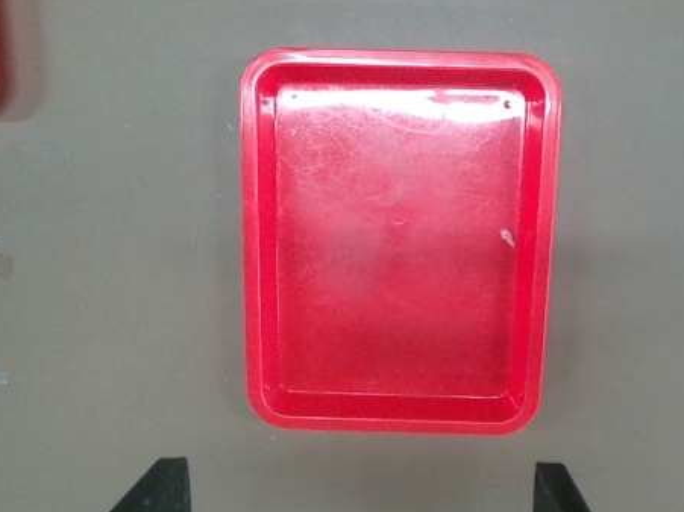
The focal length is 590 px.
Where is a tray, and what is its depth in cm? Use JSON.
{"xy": [398, 168], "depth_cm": 51.8}
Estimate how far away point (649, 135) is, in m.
0.510
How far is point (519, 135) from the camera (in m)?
0.510
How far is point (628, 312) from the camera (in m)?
0.540
